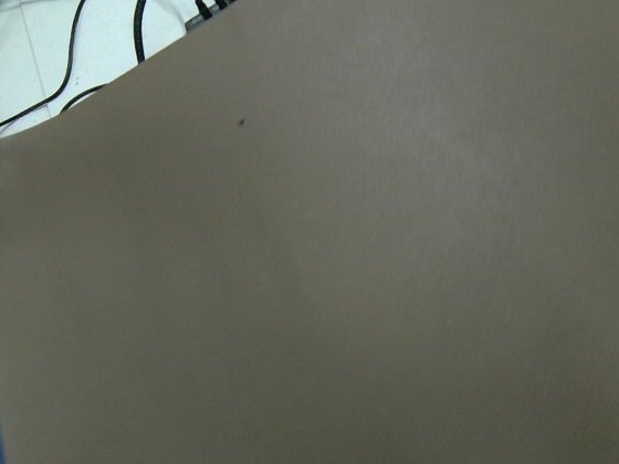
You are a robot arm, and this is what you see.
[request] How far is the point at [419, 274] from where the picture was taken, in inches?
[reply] 9.0 inches.
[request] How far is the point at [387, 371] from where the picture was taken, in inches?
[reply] 8.5 inches.
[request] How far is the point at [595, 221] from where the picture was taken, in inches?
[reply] 8.5 inches.
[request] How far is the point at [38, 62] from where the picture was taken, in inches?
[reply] 20.1 inches.
